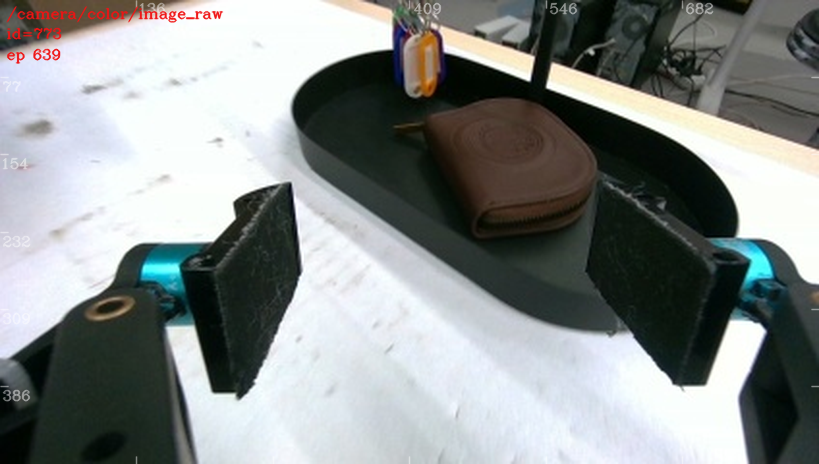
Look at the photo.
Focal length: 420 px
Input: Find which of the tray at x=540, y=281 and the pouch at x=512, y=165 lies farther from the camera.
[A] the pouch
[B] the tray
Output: A
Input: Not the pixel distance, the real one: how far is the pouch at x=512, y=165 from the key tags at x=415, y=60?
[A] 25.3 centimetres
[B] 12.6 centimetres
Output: B
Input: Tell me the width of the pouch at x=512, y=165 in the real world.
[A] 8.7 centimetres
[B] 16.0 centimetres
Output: A
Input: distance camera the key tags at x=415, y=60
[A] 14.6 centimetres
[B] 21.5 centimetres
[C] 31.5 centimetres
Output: C
